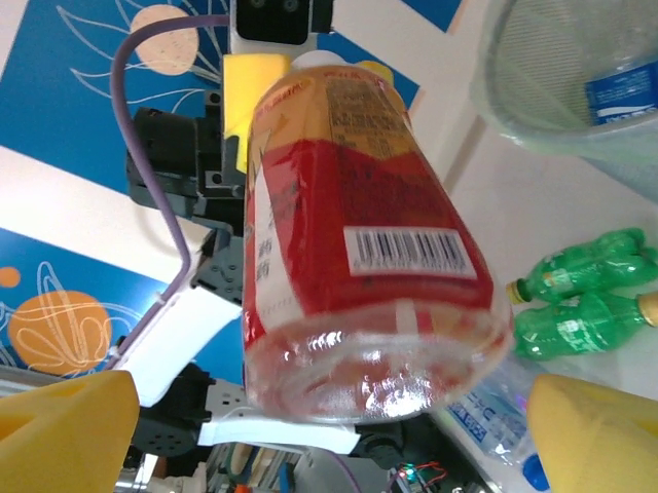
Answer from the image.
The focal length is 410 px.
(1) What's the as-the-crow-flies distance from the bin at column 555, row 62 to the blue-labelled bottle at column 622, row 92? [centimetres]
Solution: Approximately 6.0 cm.
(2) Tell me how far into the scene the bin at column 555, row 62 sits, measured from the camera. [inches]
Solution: Approximately 13.6 in.
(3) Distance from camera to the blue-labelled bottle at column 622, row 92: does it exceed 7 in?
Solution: Yes.
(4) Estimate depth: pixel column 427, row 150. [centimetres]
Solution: Approximately 82.1 cm.
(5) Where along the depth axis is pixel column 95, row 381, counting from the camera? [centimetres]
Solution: Approximately 8.3 cm.
